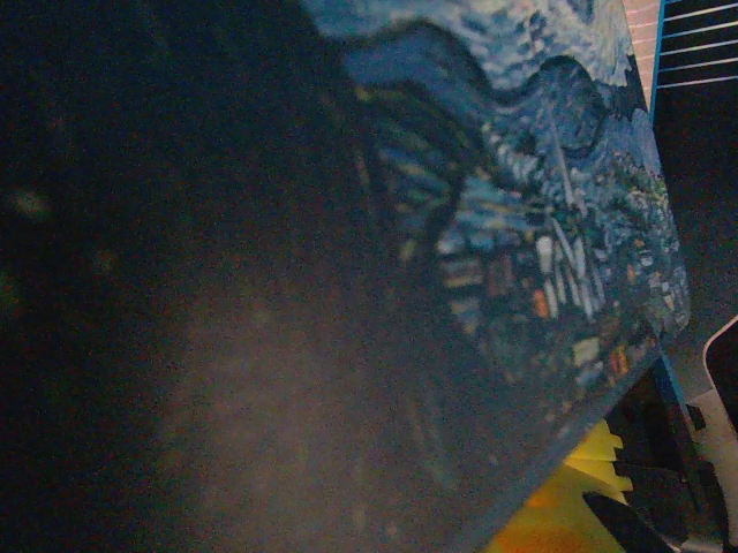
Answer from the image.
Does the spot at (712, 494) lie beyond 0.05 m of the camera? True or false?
True.
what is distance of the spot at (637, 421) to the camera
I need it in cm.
12.5 cm.
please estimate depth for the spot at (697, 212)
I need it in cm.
53.7 cm.
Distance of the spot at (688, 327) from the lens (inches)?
22.2 in.
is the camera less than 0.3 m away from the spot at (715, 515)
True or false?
True.
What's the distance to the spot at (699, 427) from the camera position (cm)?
13.7 cm.
